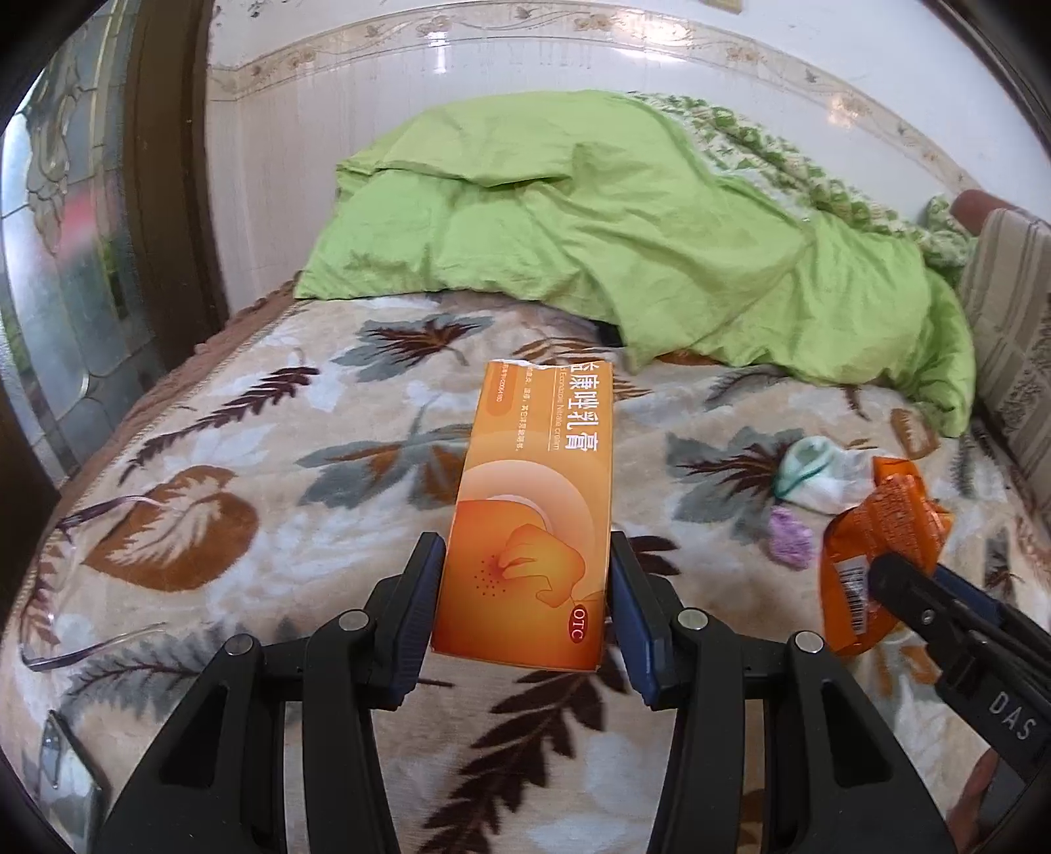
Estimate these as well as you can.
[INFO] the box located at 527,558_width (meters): 0.044
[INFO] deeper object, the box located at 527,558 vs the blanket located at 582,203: blanket
